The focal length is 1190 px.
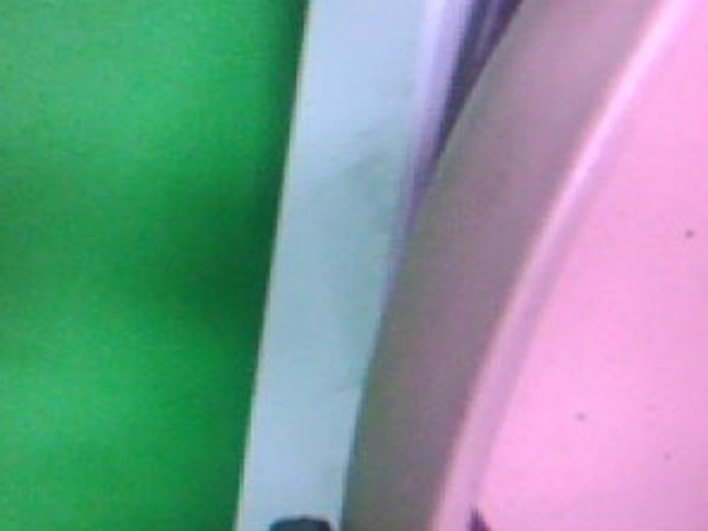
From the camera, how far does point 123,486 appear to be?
0.577 feet

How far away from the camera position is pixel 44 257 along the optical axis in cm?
16.2

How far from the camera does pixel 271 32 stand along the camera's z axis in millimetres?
172

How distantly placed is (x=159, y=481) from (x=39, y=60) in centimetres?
6.4

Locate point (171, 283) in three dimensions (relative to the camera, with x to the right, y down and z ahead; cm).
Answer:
(-2.7, 0.3, 17.4)

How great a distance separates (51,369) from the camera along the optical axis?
0.165 meters

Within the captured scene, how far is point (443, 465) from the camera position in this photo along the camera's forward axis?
0.291 feet

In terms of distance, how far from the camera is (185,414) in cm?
17.9

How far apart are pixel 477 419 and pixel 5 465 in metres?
0.098

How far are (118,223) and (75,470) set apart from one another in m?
0.036

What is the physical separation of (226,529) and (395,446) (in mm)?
98

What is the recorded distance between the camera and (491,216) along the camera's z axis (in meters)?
0.090

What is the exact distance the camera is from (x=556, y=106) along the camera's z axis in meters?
0.086

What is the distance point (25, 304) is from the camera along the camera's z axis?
0.162 meters

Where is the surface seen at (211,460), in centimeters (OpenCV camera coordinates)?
(-2.2, 3.0, 18.3)

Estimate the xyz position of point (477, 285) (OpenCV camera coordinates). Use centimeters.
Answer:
(0.9, 0.2, 8.9)
